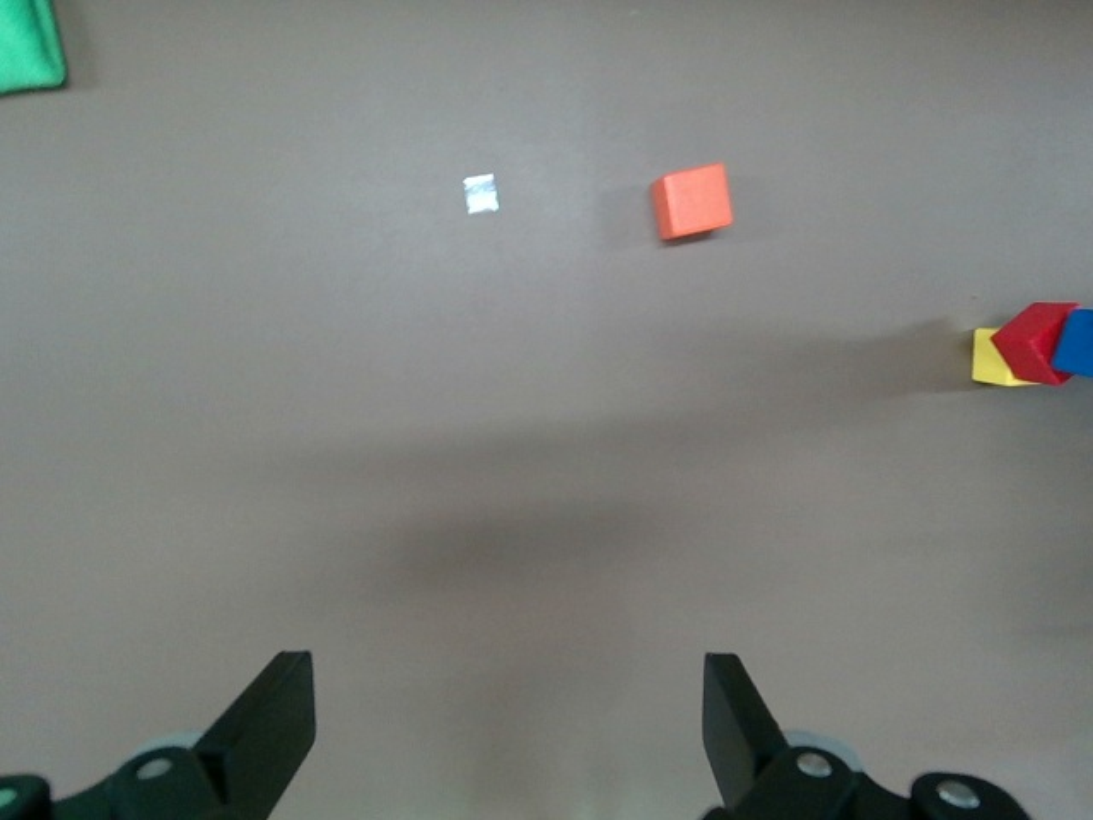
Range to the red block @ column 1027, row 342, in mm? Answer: 543 mm
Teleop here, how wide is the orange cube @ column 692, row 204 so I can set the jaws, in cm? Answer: 6.1 cm
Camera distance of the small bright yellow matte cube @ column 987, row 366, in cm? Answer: 61.4 cm
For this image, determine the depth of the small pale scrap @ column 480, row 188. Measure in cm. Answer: 56.8 cm
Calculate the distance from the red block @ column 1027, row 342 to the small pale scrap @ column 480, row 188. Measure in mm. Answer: 475 mm
